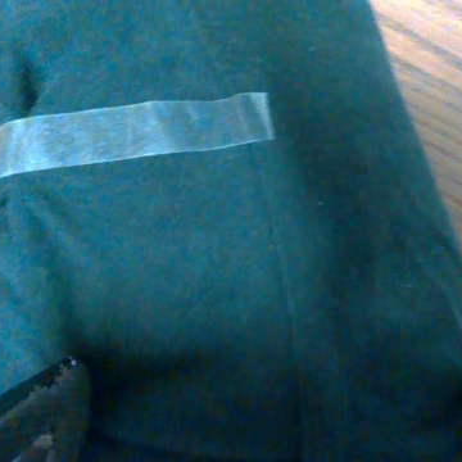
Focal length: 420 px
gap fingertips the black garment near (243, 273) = 28mm
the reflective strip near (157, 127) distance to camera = 120mm
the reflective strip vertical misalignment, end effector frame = 46mm up
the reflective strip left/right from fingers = 32mm to the left
